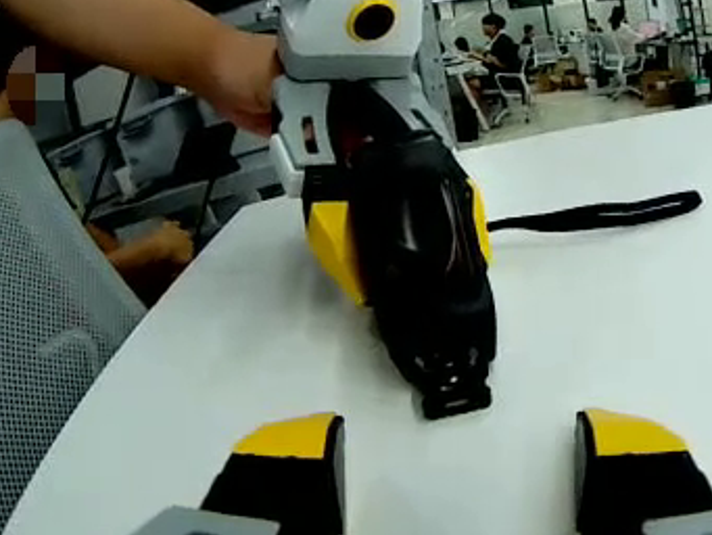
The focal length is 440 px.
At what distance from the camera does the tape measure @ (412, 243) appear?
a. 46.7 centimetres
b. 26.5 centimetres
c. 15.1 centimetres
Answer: c.
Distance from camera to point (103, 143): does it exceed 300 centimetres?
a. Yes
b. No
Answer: b.
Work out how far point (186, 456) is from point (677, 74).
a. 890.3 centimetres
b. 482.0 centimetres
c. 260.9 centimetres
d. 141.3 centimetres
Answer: b.
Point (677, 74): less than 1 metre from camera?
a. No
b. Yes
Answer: a.
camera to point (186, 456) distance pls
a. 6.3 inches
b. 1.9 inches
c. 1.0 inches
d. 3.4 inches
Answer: a.
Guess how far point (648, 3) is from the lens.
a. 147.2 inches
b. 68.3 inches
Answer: a.
